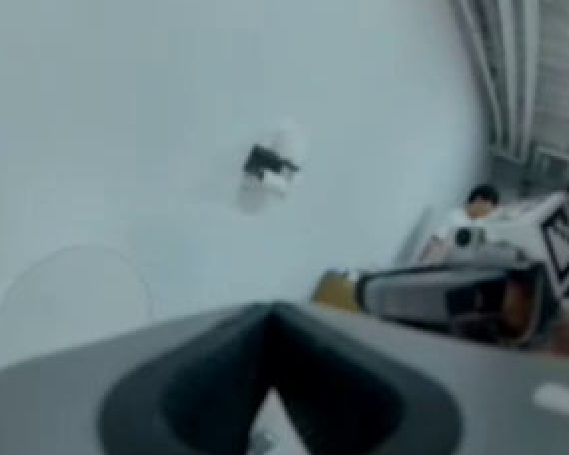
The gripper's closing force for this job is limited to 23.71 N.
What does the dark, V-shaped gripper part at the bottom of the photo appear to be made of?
Dark plastic or rubber
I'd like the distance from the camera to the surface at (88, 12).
45.7cm.
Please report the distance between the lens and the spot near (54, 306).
44.9cm.
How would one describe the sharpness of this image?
Blurry, with little fine detail
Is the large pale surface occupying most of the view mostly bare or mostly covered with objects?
The pale surface is mostly bare.
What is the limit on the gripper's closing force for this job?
23.71 N
